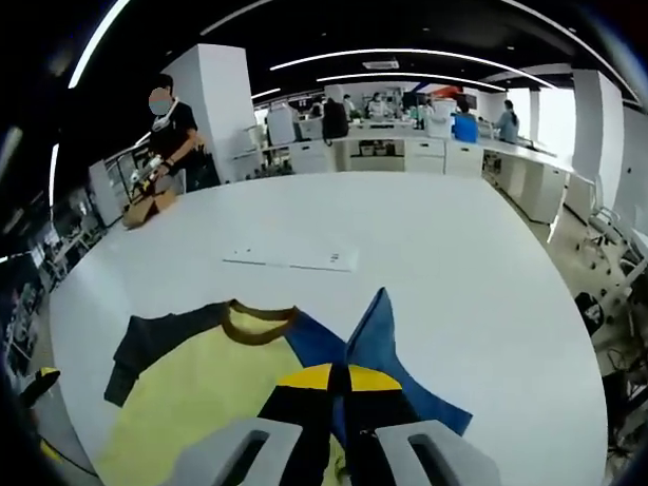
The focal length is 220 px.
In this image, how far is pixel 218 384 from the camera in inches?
8.30

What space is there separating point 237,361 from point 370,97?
5955 millimetres

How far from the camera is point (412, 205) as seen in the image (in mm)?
564

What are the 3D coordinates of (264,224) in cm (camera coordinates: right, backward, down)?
(-16.1, -59.1, -5.2)

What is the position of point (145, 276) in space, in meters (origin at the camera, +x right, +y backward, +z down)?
(-0.503, -0.475, 0.081)

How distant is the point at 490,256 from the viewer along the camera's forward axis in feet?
1.139

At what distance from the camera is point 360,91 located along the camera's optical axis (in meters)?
4.674

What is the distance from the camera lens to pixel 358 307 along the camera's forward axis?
0.311 metres

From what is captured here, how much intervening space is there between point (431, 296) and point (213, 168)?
268.9 cm

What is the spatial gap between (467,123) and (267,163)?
2391mm

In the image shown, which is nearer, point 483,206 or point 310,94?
point 483,206

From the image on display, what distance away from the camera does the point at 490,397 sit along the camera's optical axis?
0.153 m

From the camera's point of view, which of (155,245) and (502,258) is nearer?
(502,258)

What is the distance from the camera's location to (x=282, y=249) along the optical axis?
1.537 feet

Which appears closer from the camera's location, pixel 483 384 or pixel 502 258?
pixel 483 384

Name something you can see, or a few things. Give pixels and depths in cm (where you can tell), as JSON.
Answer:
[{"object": "brown collar", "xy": [258, 324], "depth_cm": 29.4}, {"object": "blue sleeve", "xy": [377, 330]}]

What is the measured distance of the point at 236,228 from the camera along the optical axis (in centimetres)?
59.8

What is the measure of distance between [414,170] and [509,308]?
1951mm
